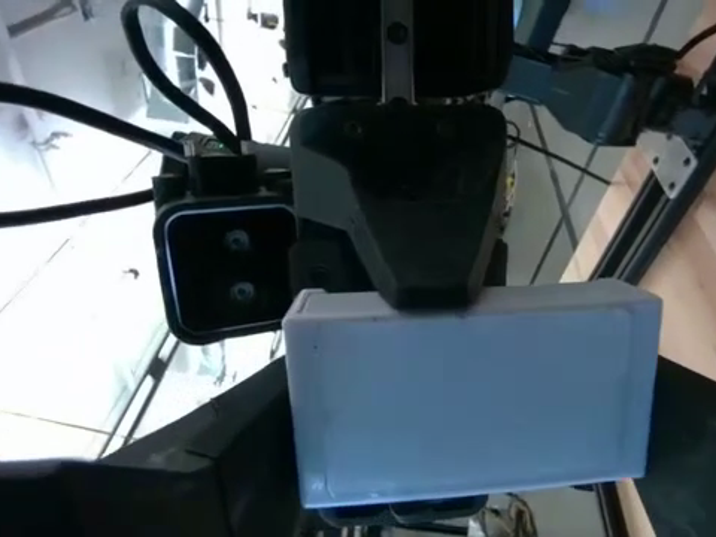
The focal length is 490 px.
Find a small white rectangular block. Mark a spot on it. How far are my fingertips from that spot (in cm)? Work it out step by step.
Where the fingertips would meet: at (468, 357), depth ≈ 11.0 cm
Small white rectangular block: at (484, 400), depth ≈ 7.8 cm
Forward = object depth − fingertip depth = 7.8 − 11.0 = -3.2 cm
Right of the fingertips ≈ 0.0 cm
Down from the fingertips ≈ 0.1 cm
Total distance = √(forward² + right² + down²) = √((-3.2)² + 0.0² + 0.1²) = 3.2 cm
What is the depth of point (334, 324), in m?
0.073
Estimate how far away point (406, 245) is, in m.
0.079
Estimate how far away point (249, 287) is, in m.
0.164
